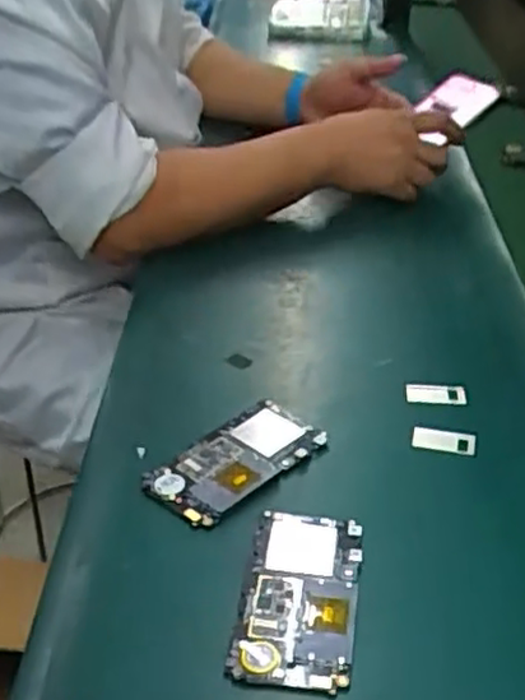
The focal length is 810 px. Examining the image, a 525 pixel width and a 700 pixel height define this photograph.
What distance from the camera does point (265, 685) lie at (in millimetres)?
404

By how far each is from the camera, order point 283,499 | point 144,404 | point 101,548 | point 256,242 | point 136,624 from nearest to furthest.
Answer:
point 136,624 < point 101,548 < point 283,499 < point 144,404 < point 256,242

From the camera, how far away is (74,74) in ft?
2.396

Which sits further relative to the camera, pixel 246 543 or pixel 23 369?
pixel 23 369

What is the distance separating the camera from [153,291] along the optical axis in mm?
745

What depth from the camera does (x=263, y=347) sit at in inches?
26.87

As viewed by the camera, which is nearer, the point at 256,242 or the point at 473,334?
the point at 473,334

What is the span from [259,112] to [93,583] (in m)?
0.757

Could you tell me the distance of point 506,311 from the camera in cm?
68.2

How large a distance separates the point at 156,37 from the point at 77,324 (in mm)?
305

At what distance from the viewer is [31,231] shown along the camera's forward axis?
0.882 metres

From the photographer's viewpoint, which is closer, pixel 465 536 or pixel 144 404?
pixel 465 536

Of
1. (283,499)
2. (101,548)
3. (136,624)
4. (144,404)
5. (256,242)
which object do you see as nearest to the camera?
(136,624)

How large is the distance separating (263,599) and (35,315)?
1.872ft

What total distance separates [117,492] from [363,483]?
0.549 ft

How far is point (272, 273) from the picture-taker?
2.601ft

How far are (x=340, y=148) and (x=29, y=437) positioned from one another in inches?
18.59

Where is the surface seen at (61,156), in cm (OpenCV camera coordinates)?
(-16.1, -15.2, 69.2)

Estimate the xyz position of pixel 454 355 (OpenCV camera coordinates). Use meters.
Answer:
(0.153, 0.005, 0.658)

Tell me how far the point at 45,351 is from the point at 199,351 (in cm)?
32.1

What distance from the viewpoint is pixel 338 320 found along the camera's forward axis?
2.415 feet

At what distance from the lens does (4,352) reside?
0.918 metres

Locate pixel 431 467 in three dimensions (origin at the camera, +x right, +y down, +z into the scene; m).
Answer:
(0.118, 0.082, 0.563)
